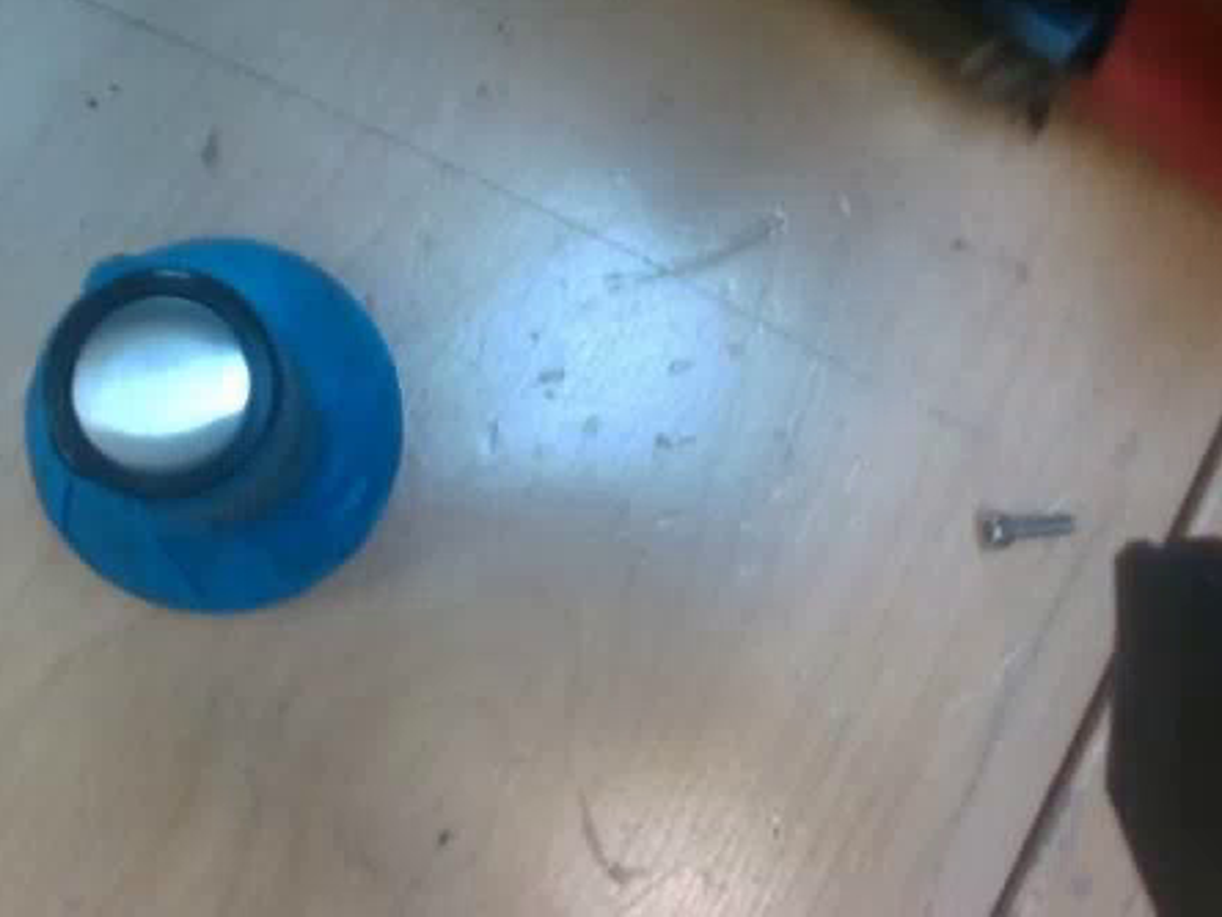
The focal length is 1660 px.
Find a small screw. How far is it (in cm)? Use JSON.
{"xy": [997, 530], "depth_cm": 23.8}
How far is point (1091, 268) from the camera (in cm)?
24.4
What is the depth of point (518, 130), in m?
0.24
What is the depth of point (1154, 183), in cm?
24.5
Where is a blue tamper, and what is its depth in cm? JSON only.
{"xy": [216, 395], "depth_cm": 16.9}
